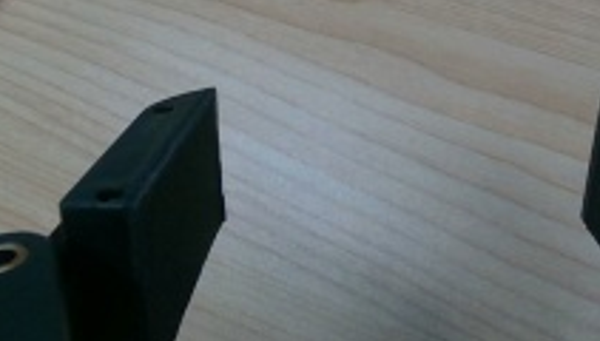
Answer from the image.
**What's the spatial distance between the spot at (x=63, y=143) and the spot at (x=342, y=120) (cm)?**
about 7.5 cm

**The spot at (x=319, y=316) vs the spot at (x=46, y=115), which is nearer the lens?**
the spot at (x=319, y=316)

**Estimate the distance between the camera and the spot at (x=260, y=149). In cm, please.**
about 16.3 cm

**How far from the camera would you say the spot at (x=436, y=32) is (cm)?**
about 17.7 cm

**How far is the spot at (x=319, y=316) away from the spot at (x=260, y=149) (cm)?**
about 4.7 cm

